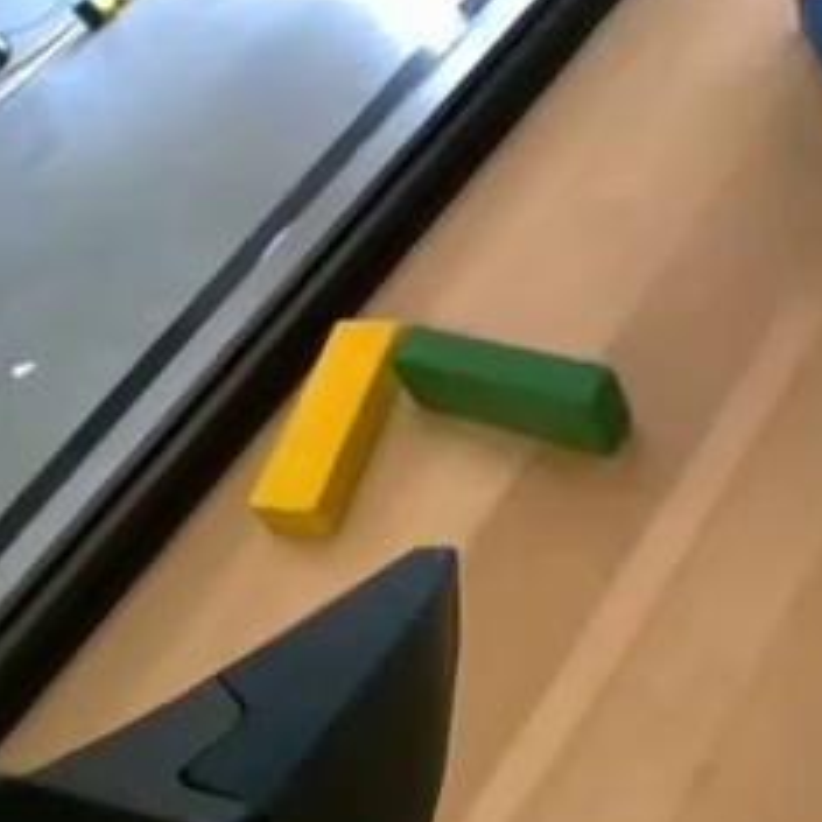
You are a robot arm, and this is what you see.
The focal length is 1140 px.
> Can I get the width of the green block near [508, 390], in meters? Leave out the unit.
0.026
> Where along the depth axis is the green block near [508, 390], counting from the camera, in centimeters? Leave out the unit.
33.3
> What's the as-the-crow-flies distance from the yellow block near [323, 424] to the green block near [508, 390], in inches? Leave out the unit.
2.5
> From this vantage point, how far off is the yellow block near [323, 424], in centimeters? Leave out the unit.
35.6
